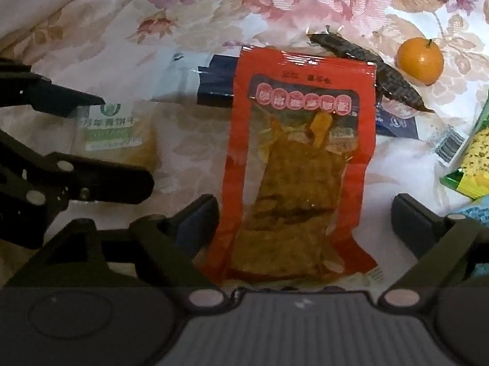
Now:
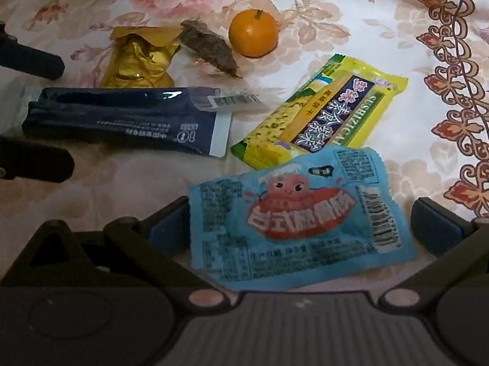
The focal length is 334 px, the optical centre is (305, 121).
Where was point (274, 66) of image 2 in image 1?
[447, 95]
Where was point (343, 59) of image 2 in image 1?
out of view
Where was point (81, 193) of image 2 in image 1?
hidden
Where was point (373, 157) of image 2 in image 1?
out of view
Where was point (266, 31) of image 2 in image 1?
[438, 60]
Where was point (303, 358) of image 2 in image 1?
on the gripper
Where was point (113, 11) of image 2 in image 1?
[245, 29]
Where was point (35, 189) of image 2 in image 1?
hidden
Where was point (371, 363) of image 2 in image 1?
on the gripper
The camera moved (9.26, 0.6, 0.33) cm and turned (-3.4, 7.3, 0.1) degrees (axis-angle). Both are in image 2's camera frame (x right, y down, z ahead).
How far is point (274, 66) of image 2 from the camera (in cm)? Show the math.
In image 1: (447, 95)
Lens distortion: too large to triangulate
Depth by eye ≈ 22.4 cm
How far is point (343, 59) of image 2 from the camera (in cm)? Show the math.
In image 1: out of view, so can't triangulate
Depth by eye ≈ 22.9 cm
